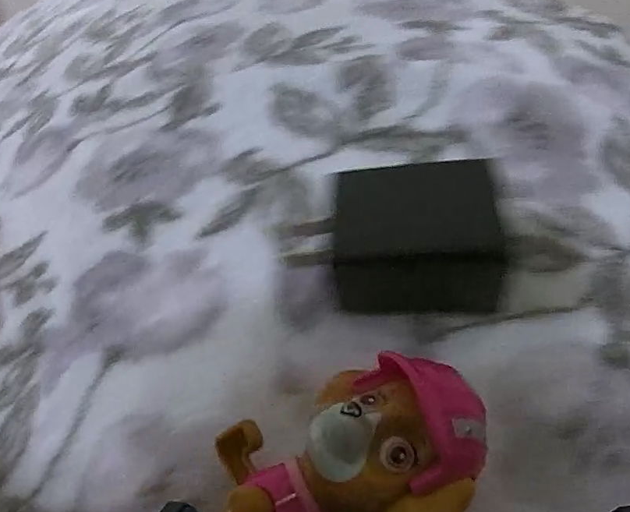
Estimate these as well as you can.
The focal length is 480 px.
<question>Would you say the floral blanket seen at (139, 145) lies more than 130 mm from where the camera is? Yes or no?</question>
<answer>yes</answer>
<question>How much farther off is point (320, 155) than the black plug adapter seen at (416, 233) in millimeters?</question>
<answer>roughly 66 mm</answer>
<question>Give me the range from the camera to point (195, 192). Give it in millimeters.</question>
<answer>roughly 190 mm</answer>
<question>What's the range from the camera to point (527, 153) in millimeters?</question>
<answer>roughly 180 mm</answer>
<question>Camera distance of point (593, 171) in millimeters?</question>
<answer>roughly 171 mm</answer>
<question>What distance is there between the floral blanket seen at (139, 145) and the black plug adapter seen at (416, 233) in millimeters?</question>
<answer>roughly 155 mm</answer>
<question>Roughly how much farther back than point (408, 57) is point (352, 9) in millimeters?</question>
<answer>roughly 49 mm</answer>
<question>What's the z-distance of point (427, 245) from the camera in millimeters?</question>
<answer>roughly 123 mm</answer>
